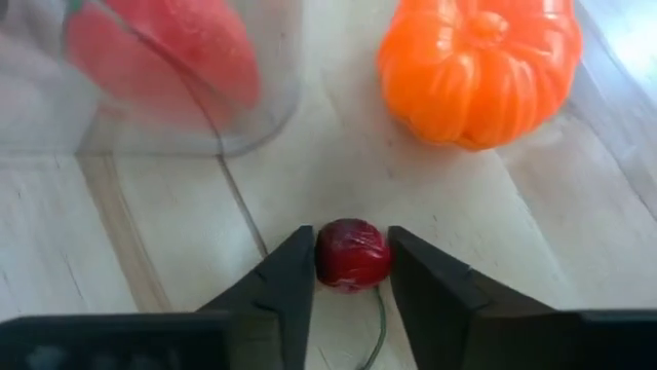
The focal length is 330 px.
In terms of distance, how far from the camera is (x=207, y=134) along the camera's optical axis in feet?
0.38

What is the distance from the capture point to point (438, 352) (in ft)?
0.24

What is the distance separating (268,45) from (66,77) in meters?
0.07

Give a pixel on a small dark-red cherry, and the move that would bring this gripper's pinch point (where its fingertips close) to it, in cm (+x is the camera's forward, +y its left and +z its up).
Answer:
(352, 255), offset (-1.4, 0.4, -0.1)

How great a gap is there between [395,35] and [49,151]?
0.12m

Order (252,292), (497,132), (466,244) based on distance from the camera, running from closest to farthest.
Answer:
(252,292)
(497,132)
(466,244)

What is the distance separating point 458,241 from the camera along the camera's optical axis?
0.11m

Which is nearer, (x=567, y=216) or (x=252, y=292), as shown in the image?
(x=252, y=292)

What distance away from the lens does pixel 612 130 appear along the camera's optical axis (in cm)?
11.7

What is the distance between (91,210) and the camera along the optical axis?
11.3 cm

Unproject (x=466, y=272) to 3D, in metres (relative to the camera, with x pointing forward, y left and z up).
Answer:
(0.074, -0.030, -0.019)

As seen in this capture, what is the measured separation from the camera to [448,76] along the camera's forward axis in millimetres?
83

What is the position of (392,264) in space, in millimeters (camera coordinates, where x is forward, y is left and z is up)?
(100, -19, -24)

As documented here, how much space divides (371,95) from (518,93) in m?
0.05

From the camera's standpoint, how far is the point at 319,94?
0.387 ft

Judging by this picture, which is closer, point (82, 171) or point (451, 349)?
point (451, 349)

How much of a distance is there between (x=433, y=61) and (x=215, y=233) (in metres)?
0.09

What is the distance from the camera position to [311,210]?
11.3 centimetres
